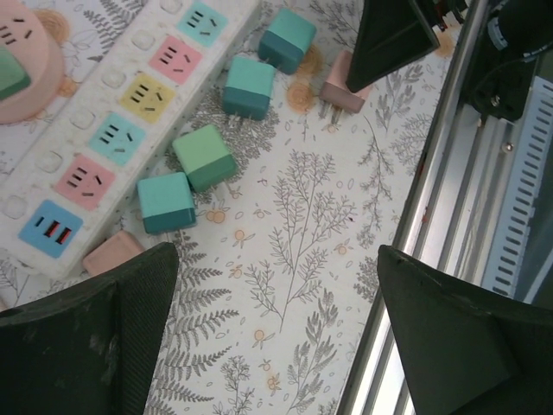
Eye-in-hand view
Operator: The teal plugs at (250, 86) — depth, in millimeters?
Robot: 297 mm
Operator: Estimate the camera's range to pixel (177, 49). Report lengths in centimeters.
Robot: 28.7 cm
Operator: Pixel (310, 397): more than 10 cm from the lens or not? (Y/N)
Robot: Y
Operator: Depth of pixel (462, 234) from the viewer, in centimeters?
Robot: 34.0 cm
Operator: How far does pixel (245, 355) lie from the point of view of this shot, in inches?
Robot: 11.5 in
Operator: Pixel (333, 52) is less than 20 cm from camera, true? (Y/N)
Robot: N
